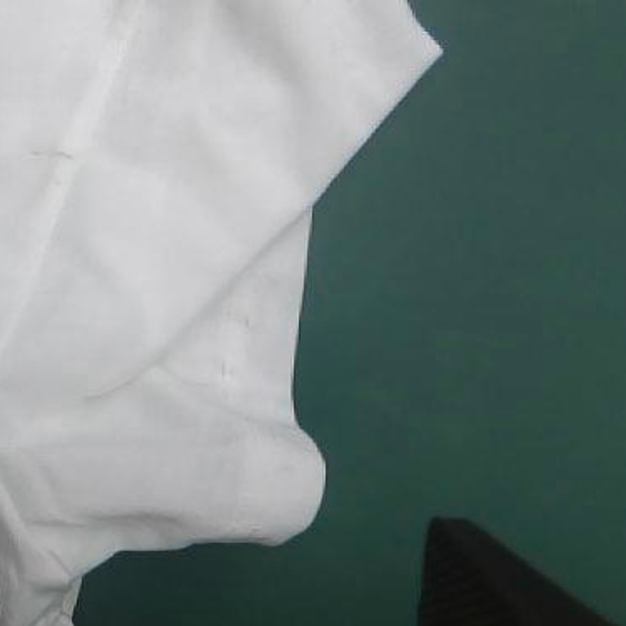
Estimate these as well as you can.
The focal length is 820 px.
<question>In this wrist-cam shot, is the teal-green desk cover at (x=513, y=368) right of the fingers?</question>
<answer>Yes</answer>
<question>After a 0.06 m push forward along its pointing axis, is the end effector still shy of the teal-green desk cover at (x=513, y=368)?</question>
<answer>Yes</answer>
